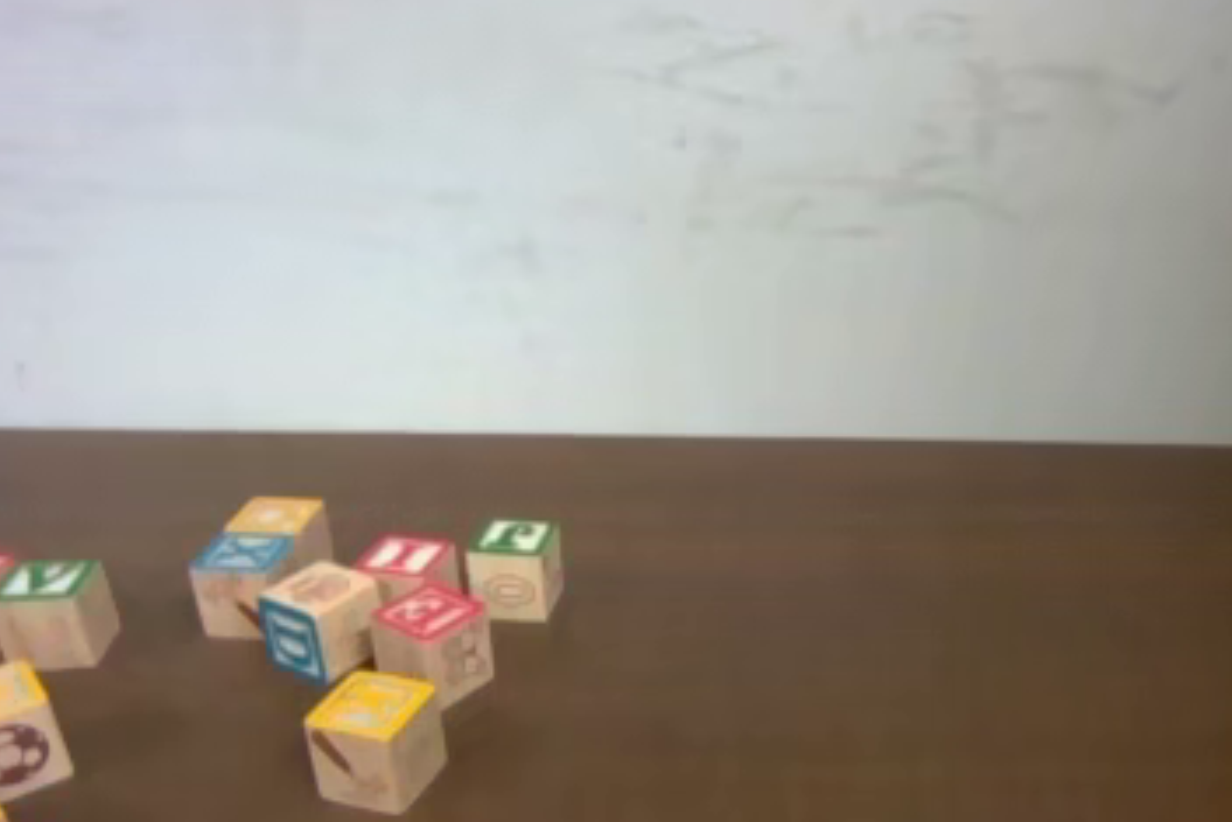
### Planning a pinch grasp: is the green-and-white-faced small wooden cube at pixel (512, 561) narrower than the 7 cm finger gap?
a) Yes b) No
a

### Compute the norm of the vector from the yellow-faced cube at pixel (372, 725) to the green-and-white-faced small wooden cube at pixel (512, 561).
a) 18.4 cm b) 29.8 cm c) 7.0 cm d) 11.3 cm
d

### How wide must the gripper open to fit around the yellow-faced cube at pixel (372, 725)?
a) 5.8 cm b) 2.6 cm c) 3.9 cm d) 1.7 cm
c

